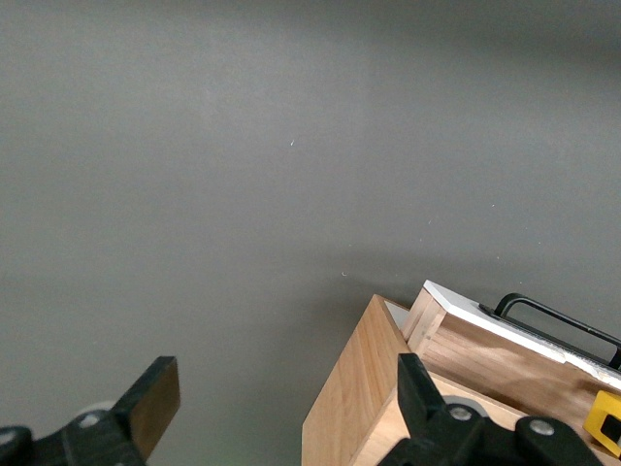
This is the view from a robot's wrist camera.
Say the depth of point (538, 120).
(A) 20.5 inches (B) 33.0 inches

A

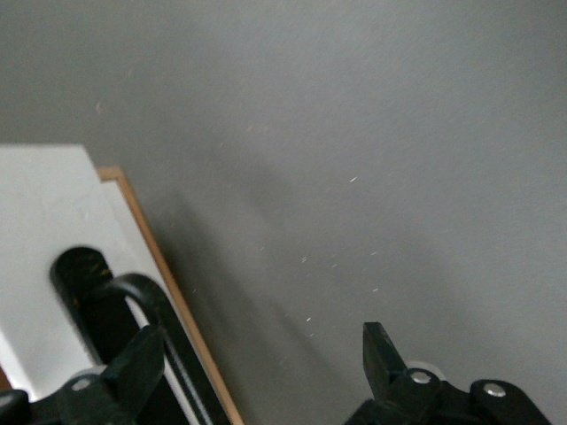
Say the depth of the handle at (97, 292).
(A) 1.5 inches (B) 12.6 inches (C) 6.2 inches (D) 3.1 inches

C

